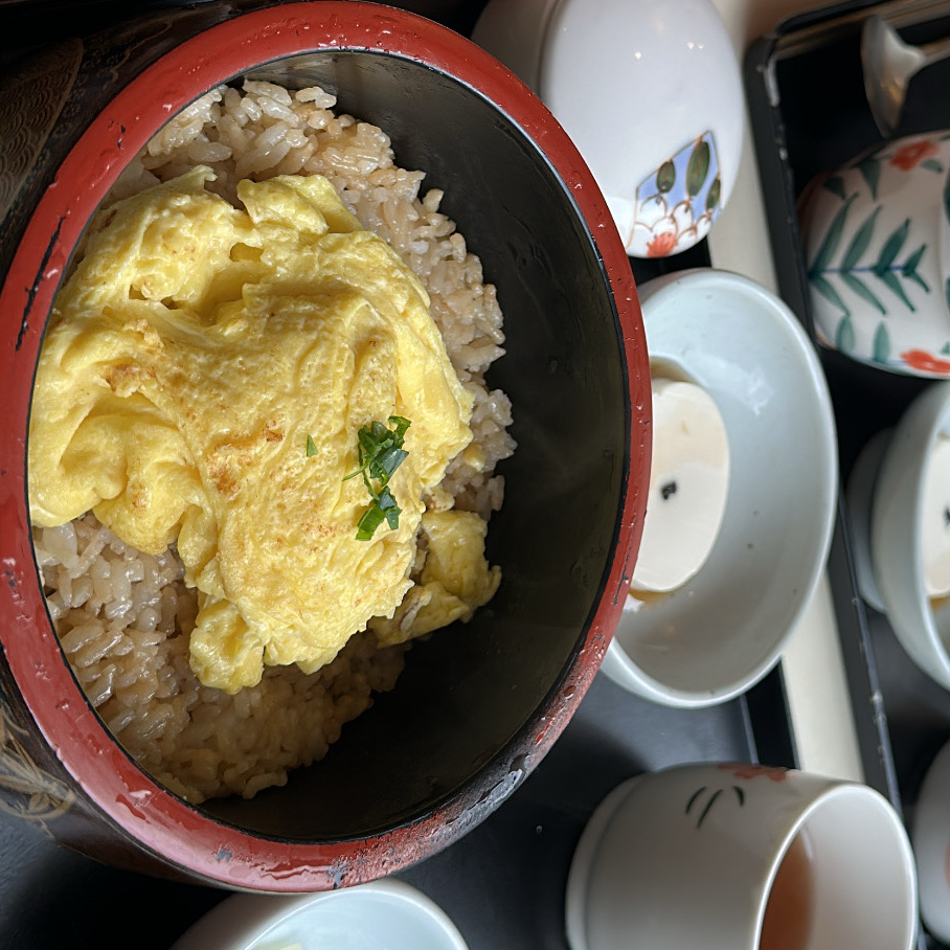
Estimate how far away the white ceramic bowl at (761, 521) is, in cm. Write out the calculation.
Edge pixels: (747, 279), (706, 706)
Physical size: about 11.8 cm
Apparent size = sqrt((747 - 706)^2 + (706 - 279)^2) = 429 px
Focal length: about 1380 px
Distance = focal length * physical size / apparent size = 1380 * 11.8 / 429 = 38.0 cm
